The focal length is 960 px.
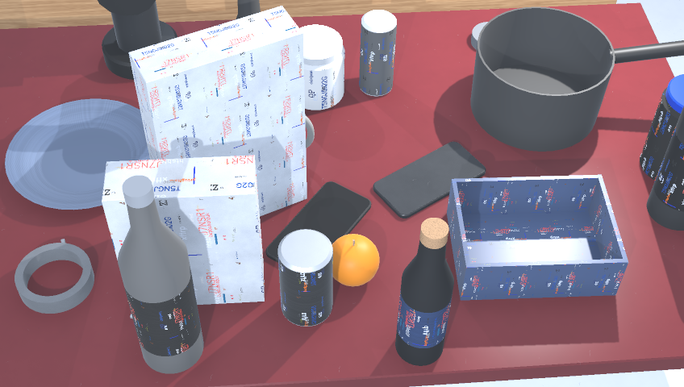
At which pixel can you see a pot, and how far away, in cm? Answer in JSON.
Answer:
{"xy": [548, 68], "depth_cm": 154.2}

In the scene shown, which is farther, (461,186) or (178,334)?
(461,186)

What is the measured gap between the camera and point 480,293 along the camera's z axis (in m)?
1.235

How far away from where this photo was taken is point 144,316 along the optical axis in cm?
107.9

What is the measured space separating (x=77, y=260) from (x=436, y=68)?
64.3cm

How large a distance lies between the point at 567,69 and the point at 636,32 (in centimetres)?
17.7

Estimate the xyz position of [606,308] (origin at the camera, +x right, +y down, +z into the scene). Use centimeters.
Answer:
(34.3, 14.9, 124.0)

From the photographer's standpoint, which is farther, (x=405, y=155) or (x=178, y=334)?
(x=405, y=155)

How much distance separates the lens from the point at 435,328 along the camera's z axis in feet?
3.681

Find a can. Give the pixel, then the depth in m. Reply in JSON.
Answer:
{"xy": [306, 276], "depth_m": 1.132}

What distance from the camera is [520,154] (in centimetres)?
142.0

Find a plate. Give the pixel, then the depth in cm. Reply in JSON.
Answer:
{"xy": [73, 151], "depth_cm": 140.7}

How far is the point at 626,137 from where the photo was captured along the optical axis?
144.6 centimetres

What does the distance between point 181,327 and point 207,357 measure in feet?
0.301

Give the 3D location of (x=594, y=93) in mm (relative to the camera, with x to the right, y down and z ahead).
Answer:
(359, -143, 1361)

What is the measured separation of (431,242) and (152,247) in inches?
11.66

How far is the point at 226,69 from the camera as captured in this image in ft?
3.659

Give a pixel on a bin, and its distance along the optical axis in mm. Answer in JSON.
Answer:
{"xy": [534, 235], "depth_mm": 1315}

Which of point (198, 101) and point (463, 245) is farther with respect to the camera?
point (463, 245)

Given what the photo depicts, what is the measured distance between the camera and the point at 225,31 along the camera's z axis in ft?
3.717

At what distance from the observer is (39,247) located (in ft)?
4.145
